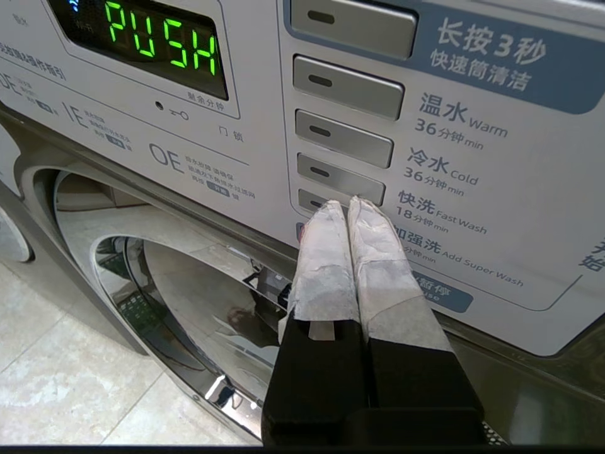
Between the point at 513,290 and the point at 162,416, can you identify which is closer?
the point at 513,290

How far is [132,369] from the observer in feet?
3.281

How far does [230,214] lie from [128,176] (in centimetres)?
5.9

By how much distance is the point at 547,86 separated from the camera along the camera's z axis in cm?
8.2

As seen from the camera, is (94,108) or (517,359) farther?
(94,108)

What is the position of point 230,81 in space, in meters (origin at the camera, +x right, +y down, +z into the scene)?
(-0.021, -0.043, 0.120)

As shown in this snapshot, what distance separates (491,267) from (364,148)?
0.051 metres

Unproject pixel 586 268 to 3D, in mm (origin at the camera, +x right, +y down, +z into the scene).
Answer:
(75, 11, 105)

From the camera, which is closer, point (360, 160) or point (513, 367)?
point (360, 160)

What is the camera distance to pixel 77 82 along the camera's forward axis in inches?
6.26

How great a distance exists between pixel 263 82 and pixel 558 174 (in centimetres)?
7.9

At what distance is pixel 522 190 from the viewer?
9.9cm

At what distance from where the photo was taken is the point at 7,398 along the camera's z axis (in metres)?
0.969

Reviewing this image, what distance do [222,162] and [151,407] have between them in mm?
969

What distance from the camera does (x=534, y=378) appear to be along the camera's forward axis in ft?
0.473

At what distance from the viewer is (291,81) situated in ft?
0.354

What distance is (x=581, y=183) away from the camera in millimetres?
92

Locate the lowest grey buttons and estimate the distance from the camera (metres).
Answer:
(339,176), 0.120 metres
